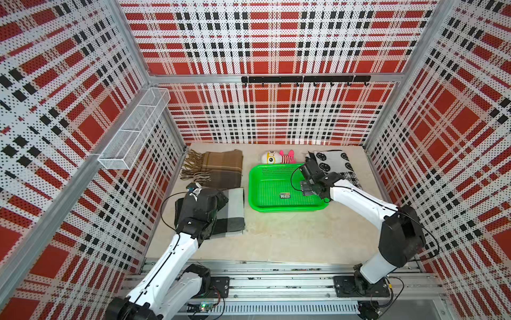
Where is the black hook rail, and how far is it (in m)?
(296, 79), 0.903 m
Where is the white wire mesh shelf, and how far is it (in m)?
(117, 154), 0.690 m
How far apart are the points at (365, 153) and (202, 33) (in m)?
1.09
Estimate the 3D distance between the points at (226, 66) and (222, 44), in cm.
9.0
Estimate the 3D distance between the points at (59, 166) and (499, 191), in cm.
124.5
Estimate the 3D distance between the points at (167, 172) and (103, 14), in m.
0.72
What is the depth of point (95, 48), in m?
0.65
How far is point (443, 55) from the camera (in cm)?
74.1
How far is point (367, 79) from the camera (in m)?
0.91
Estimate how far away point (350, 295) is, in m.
0.73
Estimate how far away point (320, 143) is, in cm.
127.4
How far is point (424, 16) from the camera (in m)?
0.75
